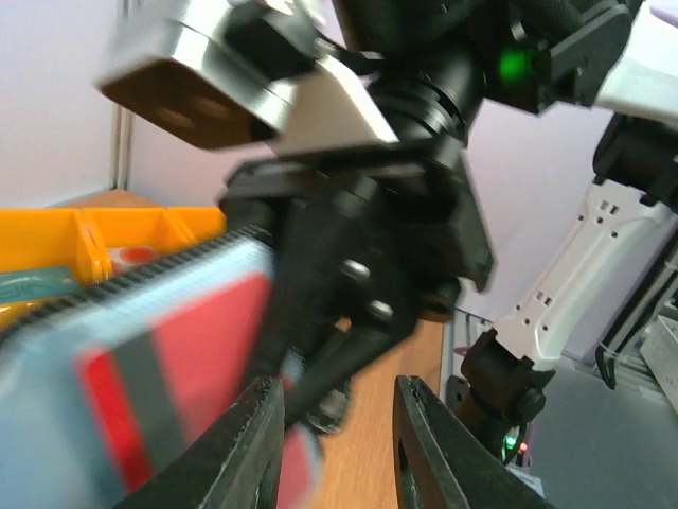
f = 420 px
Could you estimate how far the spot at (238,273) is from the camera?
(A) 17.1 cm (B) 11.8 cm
(B)
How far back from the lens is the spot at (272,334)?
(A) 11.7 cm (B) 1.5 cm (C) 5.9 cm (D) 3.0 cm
(A)
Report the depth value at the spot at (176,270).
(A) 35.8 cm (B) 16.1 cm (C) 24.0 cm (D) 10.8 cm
(D)
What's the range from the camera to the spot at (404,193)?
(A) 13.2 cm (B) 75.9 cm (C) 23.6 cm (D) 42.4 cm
(A)
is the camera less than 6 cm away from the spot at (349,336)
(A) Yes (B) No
(B)
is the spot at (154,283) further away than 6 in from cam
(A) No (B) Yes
(A)
